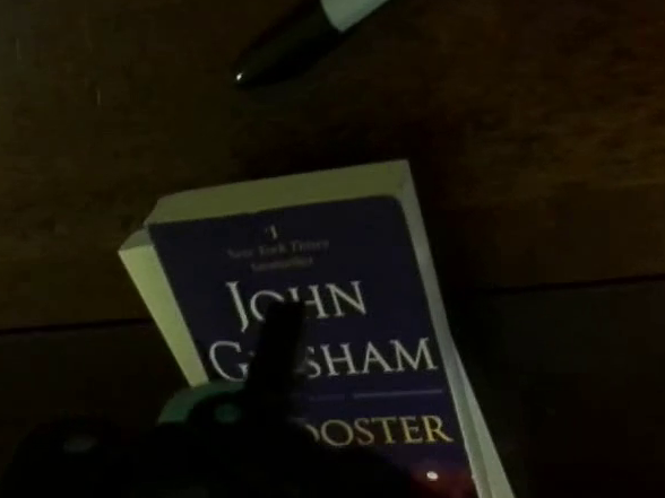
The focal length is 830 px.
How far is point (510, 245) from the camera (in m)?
0.346
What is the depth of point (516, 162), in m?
0.330
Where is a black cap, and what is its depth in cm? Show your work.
Position in the image: (291, 45)
Edge pixels: (268, 29), (302, 72)
Apparent size = √((302 − 268)² + (72 − 29)²) = 55 px
True size ≈ 2.1 cm
Distance = focal length × true size / apparent size = 830 × 2.1 / 55 = 31.7 cm
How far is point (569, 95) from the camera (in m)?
0.315
